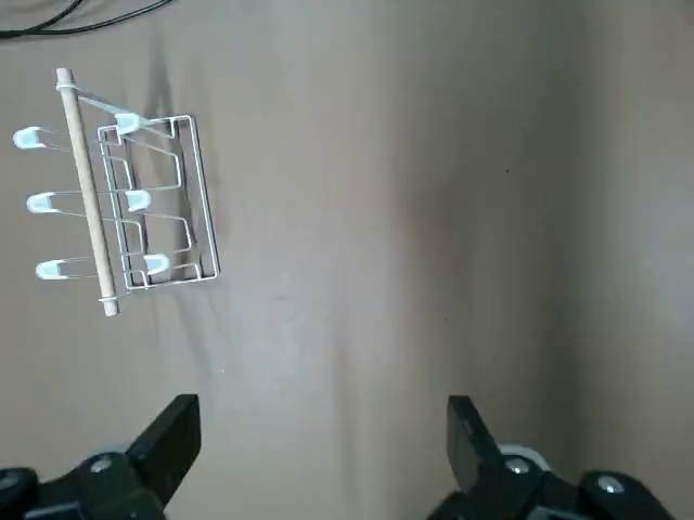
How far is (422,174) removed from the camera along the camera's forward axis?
59.1 centimetres

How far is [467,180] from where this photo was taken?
0.592 meters

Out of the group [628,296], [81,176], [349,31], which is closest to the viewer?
[81,176]

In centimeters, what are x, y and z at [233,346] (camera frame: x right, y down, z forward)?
(-17.0, 11.8, 61.9)

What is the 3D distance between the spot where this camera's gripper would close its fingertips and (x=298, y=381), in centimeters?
48.9

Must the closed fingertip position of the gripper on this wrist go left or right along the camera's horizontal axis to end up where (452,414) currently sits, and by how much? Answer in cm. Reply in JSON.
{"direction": "right", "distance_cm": 4.1}

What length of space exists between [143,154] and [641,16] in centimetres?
71.0

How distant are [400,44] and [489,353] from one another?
0.456 metres

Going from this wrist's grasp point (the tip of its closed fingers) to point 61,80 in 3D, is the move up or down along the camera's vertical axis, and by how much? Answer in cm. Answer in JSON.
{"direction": "up", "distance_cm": 23.0}

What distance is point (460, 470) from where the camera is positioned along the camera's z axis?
0.391ft

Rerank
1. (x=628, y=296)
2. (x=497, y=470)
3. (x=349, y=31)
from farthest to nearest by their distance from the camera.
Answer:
(x=628, y=296), (x=349, y=31), (x=497, y=470)

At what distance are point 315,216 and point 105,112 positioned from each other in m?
0.326

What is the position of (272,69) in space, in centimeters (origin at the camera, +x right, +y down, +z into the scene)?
(-10.5, -27.0, 57.7)

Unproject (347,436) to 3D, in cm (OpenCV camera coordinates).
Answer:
(-0.2, 25.7, 63.3)

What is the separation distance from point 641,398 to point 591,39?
0.522m

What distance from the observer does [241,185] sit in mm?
594

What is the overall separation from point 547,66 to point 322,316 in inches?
18.48

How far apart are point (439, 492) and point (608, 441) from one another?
0.268 metres

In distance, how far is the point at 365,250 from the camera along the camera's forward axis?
0.603 metres

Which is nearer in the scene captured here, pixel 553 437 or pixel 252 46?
pixel 252 46

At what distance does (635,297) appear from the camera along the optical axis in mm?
608

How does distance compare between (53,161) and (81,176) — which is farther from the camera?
(53,161)

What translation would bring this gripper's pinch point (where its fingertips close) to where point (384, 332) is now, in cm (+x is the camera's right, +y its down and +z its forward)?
(6.0, 4.6, 46.0)

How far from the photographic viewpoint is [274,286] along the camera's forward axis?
0.610 metres

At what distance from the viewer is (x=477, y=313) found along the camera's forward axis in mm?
612

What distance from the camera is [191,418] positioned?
0.440 feet
